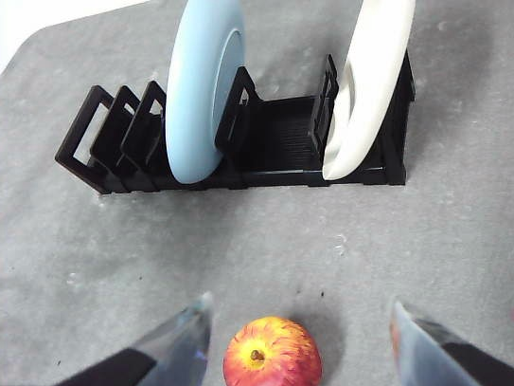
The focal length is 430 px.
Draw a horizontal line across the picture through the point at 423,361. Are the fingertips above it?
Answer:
yes
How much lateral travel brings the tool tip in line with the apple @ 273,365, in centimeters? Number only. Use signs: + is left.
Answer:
2.1
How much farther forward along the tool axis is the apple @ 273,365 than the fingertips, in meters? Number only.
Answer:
0.134
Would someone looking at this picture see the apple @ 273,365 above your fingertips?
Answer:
no
